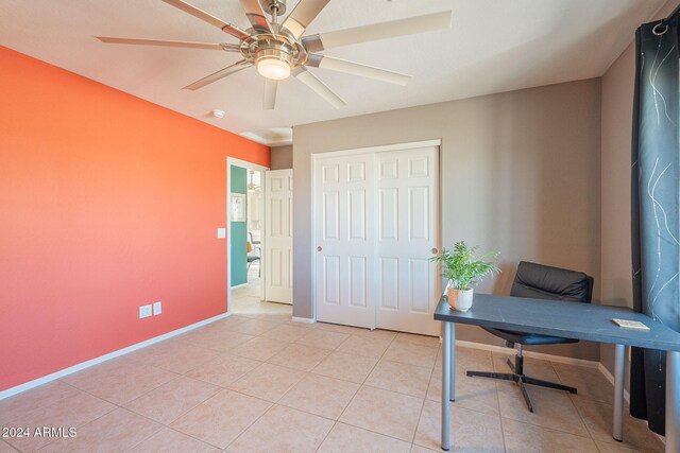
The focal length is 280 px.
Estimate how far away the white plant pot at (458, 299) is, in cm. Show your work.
Edges: (447, 299), (473, 299)
Physical span ≈ 15.1 cm
Span in the image = 473 - 447 = 26 px
Distance from the camera = focal length × physical span / span in the image = 280 × 15.1 / 26 = 162.6 cm
